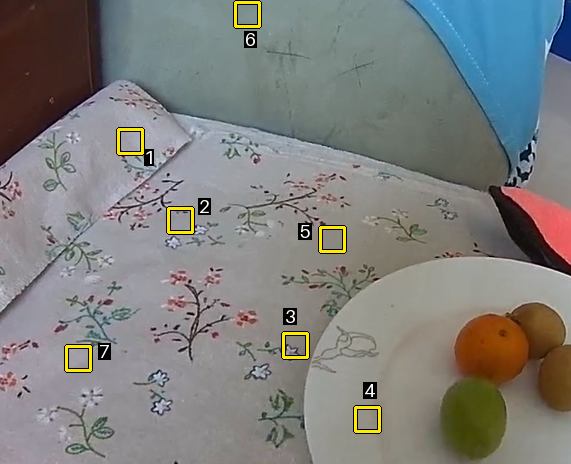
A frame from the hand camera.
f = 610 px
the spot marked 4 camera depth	0.239m
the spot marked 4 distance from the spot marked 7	0.137m
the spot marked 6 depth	0.399m
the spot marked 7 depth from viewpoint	0.270m
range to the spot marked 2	0.362m
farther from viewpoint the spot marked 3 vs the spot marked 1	the spot marked 1
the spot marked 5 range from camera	0.357m
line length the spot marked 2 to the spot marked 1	0.076m
